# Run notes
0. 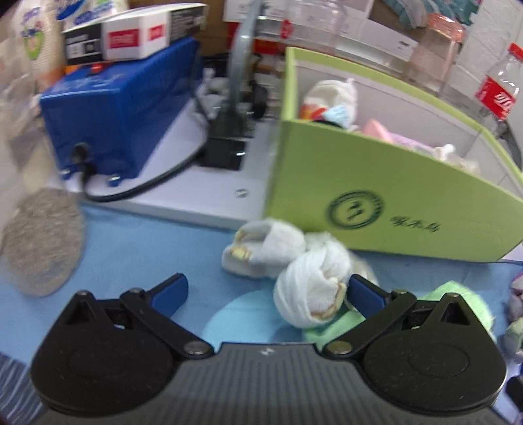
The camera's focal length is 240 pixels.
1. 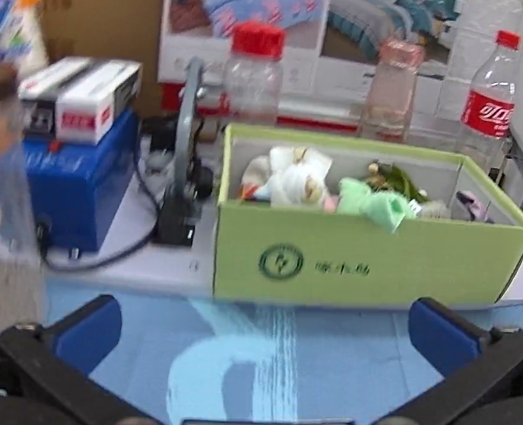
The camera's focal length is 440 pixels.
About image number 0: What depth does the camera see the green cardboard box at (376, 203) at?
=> 5.1 inches
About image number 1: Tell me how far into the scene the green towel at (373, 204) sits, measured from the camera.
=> 12.4 inches
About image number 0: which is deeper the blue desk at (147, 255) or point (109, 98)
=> the blue desk at (147, 255)
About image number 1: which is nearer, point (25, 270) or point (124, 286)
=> point (25, 270)
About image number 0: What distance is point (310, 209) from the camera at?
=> 5.4 inches
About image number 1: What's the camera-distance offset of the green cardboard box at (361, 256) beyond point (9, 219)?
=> 3.5 inches
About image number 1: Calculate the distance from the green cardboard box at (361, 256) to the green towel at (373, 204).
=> 1.9 inches
